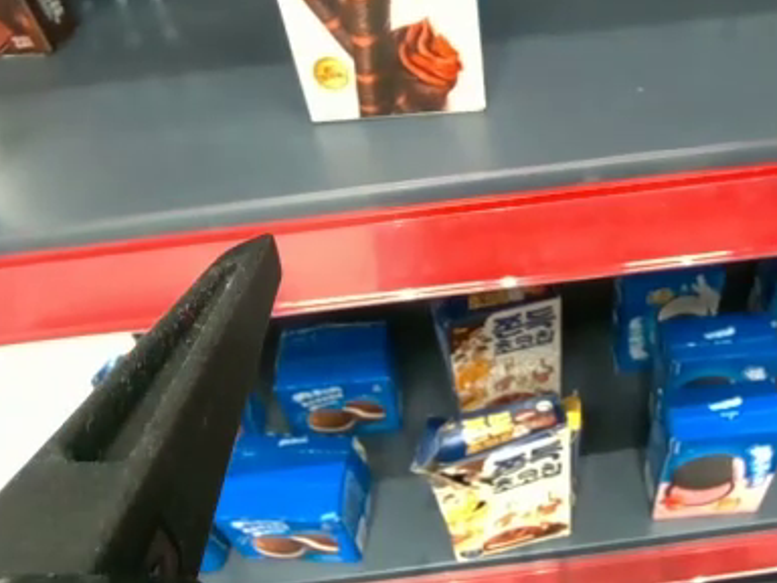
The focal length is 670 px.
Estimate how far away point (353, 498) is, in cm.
53.9
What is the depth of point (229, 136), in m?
0.280
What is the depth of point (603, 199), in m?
0.245
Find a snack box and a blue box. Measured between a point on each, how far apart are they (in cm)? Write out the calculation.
Snack box: pixel (332, 385), depth ≈ 57.1 cm
Blue box: pixel (723, 428), depth ≈ 47.9 cm
Offset across the image ≈ 30.3 cm
Depth offset = 57.1 − 47.9 = 9.2 cm
Straight-line distance = √(offset across the image² + depth offset²) = √(30.3² + 9.2²) = 31.7 cm
